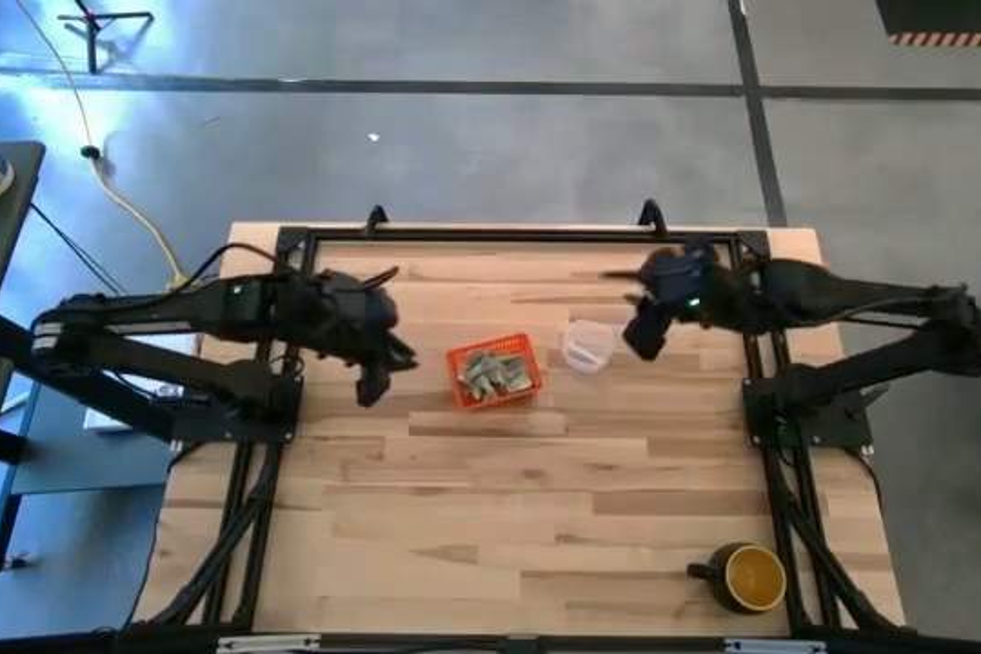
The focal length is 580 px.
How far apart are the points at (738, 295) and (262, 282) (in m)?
0.559
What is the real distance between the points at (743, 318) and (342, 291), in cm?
46.5
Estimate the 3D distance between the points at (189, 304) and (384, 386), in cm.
24.5
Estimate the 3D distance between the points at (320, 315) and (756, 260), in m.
0.513
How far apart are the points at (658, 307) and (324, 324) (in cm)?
43.6
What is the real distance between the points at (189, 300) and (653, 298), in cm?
56.0
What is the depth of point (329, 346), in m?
0.746
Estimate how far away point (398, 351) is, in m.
0.856
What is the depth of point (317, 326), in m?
0.691
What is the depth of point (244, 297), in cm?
67.1
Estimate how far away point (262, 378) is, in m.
0.923
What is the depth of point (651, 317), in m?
0.794
